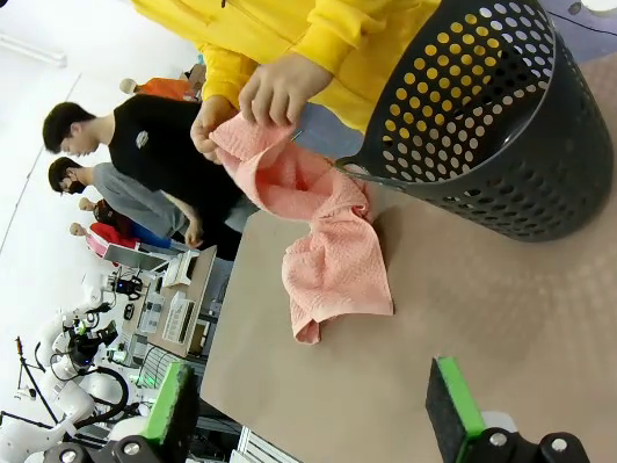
- Any idea how far point <1, 26> is from point <505, 136>? (in cm) A rough figure will do.
- 484 centimeters.
- Depth to point <1, 26>, please. (in cm) A rough figure will do.
- 317 centimeters.
- Which of point <543, 274> or point <88, 73> is the shorter distance from the camera?
- Point <543, 274>.
- Which of point <356, 373> and point <505, 136> is the camera farther from?
- Point <356, 373>.
- Estimate the distance from the camera to point <443, 150>. (in cm) A rough figure will do.
- 50 centimeters.
